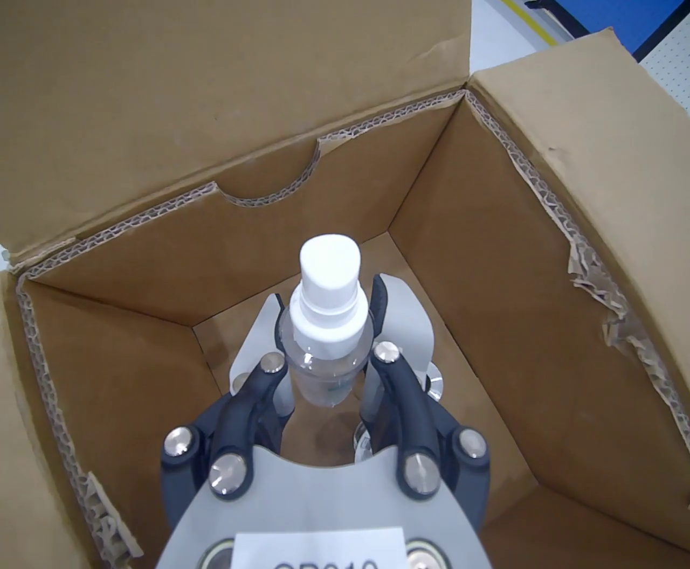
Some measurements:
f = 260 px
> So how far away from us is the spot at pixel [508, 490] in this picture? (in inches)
8.9 inches
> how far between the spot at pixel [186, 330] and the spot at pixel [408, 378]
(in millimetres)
210 millimetres
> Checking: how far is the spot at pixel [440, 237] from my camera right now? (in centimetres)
20.2 centimetres
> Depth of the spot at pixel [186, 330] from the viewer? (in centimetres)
22.4 centimetres
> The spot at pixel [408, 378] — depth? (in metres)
0.079 metres
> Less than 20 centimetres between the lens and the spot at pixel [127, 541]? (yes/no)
yes
